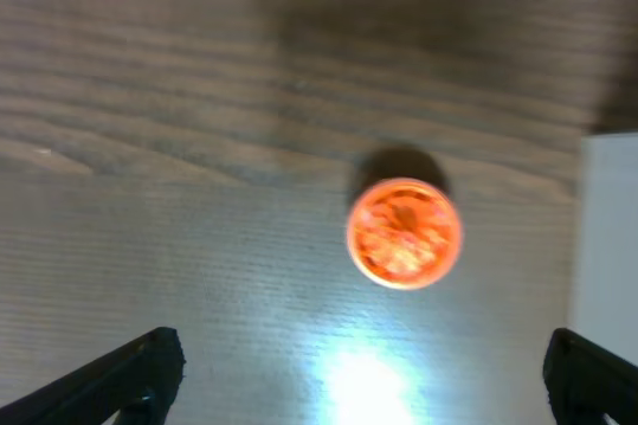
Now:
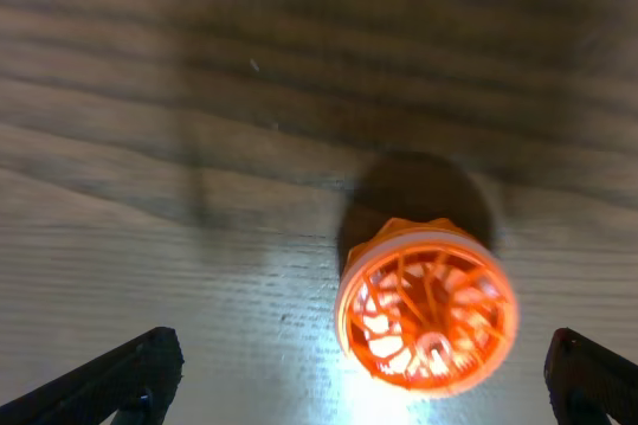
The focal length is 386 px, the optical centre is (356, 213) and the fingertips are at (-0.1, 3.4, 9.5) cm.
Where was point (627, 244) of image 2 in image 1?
[532, 198]
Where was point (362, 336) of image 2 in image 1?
[363, 247]
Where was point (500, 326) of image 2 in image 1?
[449, 237]
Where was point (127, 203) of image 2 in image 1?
[216, 168]
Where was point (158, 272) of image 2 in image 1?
[231, 217]
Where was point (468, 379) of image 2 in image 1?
[430, 274]
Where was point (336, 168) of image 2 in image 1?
[348, 148]
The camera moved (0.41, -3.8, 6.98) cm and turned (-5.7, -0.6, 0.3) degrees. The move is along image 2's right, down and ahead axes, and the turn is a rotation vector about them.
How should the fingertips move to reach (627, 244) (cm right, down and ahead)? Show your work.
Match in image 1: (532, 198)
Lens distortion: small
With the camera's turn undone = (532, 198) rotated by (5.7, 0.6, -0.3) degrees = (538, 158)
Disparity in x = 538 - 627 = -89 px
Pixels from centre = 538 - 356 = 182 px
Depth = (focal length * move right - pixels from centre * move ahead) / disparity = (386 * 0.41 - 182 * 6.98) / (-89) = (158.26 - 1270.36) / (-89) = -1112.1 / (-89) = 12.5 cm
Right of the camera = (x - centre x) * depth / focal length = (627 - 356) * 12.5 / 386 = 8.8 cm
Down from the camera = (y - centre y) * depth / focal length = (244 - 213) * 12.5 / 386 = 1.0 cm
From the fingertips = (right, down, depth) - fingertips = (8.8, 1.0, 12.5) - (-0.1, 3.4, 9.5) = (8.9, -2.4, 3.0) cm
Would the fingertips close on that exact spot? no
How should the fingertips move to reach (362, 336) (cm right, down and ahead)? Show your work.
Match in image 1: (363, 247)
Lens distortion: small
With the camera's turn undone = (363, 247) rotated by (5.7, 0.6, -0.3) degrees = (367, 208)
Disparity in y = 208 - 336 = -128 px
Pixels from centre = 208 - 213 = -5 px
Depth = (focal length * move down - pixels from centre * move ahead) / disparity = (386 * (-3.8) - (-5) * 6.98) / (-128) = (-1466.8 - (-34.9)) / (-128) = -1431.9 / (-128) = 11.2 cm
Right of the camera = (x - centre x) * depth / focal length = (362 - 356) * 11.2 / 386 = 0.2 cm
Down from the camera = (y - centre y) * depth / focal length = (336 - 213) * 11.2 / 386 = 3.6 cm
From the fingertips = (right, down, depth) - fingertips = (0.2, 3.6, 11.2) - (-0.1, 3.4, 9.5) = (0.3, 0.2, 1.7) cm
Would the fingertips close on that exact spot? maybe
